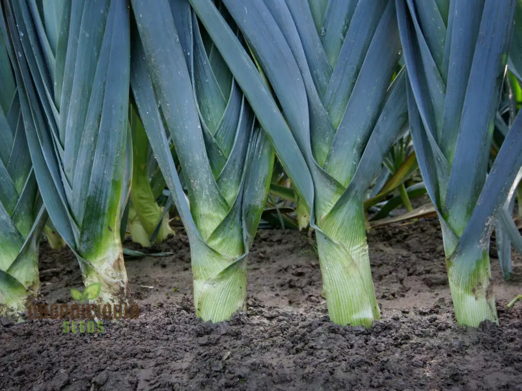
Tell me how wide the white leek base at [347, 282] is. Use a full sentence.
To fit around the white leek base at [347, 282], the fingers should spread 4.0 centimetres.
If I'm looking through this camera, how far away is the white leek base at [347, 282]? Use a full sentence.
The camera is separated from the white leek base at [347, 282] by 61.4 centimetres.
